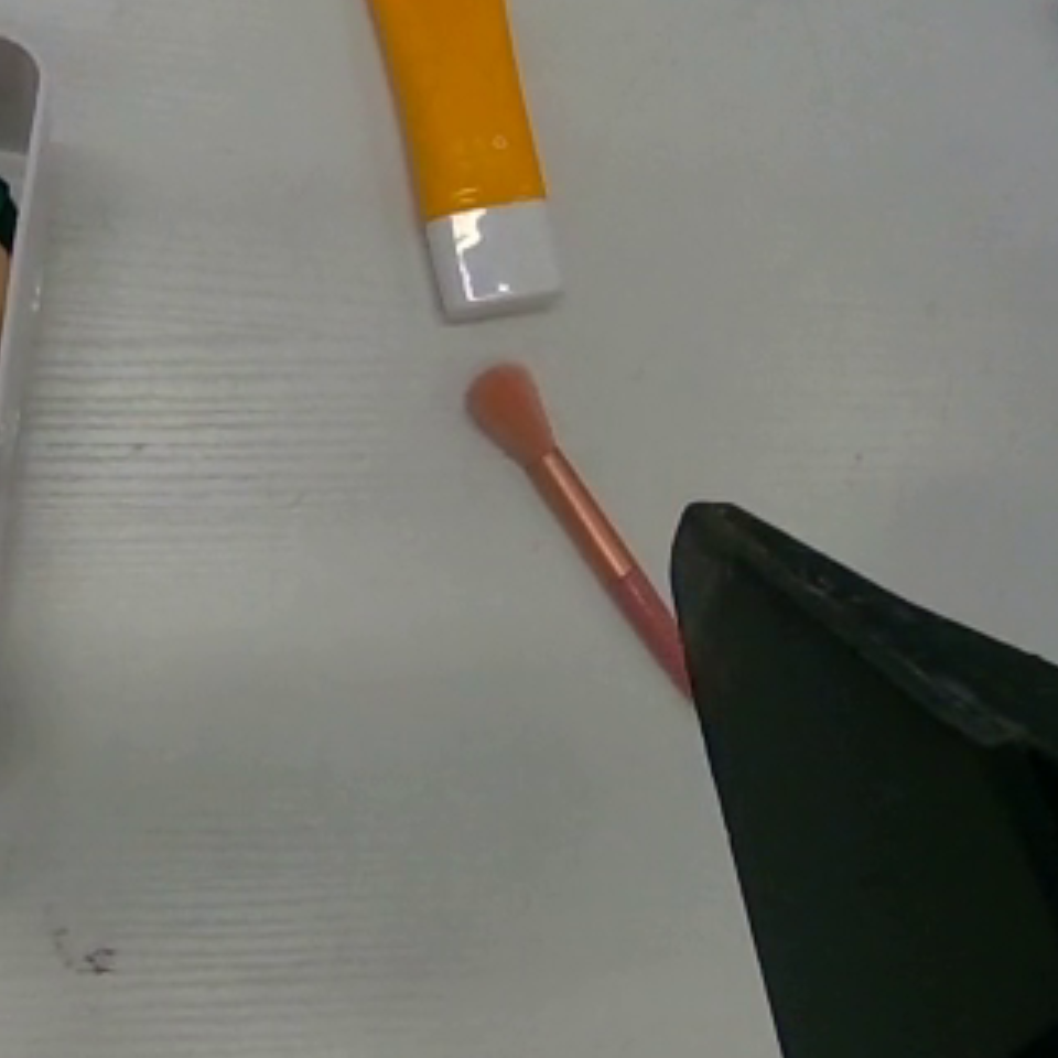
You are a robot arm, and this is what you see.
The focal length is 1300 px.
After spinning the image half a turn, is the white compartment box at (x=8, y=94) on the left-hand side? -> no
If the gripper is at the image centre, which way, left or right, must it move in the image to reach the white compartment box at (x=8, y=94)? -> left
